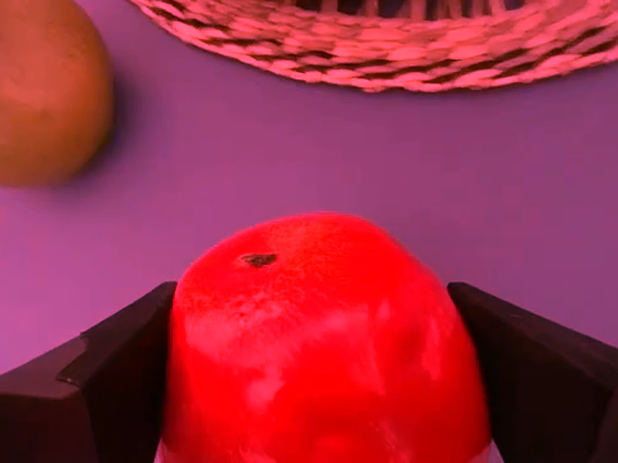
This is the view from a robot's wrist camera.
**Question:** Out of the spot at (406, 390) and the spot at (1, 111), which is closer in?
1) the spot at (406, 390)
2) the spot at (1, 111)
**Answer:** 1

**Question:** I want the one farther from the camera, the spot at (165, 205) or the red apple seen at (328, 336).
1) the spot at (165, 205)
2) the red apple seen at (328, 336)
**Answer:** 1

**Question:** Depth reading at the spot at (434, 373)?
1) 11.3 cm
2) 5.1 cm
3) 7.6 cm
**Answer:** 3

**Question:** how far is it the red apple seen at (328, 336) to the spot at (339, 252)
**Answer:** 1.9 cm

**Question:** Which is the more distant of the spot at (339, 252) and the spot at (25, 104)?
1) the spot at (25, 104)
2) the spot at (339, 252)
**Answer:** 1

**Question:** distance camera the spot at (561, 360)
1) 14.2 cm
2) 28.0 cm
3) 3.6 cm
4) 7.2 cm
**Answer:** 4

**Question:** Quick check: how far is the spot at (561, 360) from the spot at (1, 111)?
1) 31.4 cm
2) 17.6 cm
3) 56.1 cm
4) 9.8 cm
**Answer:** 2

